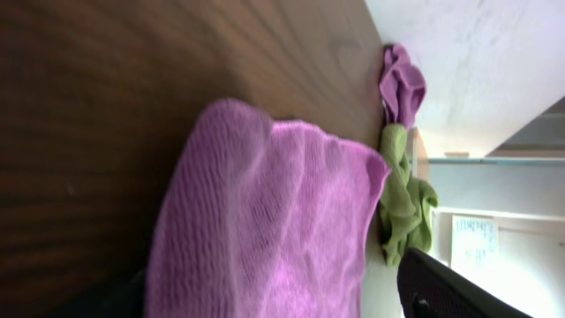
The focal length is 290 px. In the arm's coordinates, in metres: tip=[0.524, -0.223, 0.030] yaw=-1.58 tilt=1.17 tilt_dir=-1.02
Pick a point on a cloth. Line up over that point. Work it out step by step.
Cloth: pixel (274, 194)
Where the gripper would land: (196, 247)
Gap right in the image ≈ 0.037 m
Gap up in the image ≈ 0.019 m
Image right, in the arm's axes = (cos(yaw), sin(yaw)) = (cos(-1.58), sin(-1.58)) = (-0.009, -1.000)
Image up, in the arm's axes = (-sin(yaw), cos(yaw)) = (1.000, -0.009)
Move = gap right * image right + gap up * image up = 0.037 * (-0.009, -1.000) + 0.019 * (1.000, -0.009) = (0.019, -0.037) m
New position = tip + move = (0.524, -0.223) + (0.019, -0.037) = (0.543, -0.260) m
Distance to move = sqrt(0.019^2 + (-0.037)^2) = 0.042 m
Lined up before moving (within 0.02 m)? 0.042 >= 0.02, so no
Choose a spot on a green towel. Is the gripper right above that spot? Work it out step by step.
Green towel: pixel (409, 198)
Where the gripper would land: (196, 247)
Gap right in the image ≈ 0.372 m
Gap up in the image ≈ -0.003 m
Image right, in the arm's axes = (cos(yaw), sin(yaw)) = (cos(-1.58), sin(-1.58)) = (-0.009, -1.000)
Image up, in the arm's axes = (-sin(yaw), cos(yaw)) = (1.000, -0.009)
Move = gap right * image right + gap up * image up = 0.372 * (-0.009, -1.000) + (-0.003) * (1.000, -0.009) = (-0.006, -0.372) m
New position = tip + move = (0.524, -0.223) + (-0.006, -0.372) = (0.518, -0.595) m
Distance to move = sqrt((-0.006)^2 + (-0.372)^2) = 0.372 m
Lined up (within 0.02 m)? 0.372 >= 0.02, so no
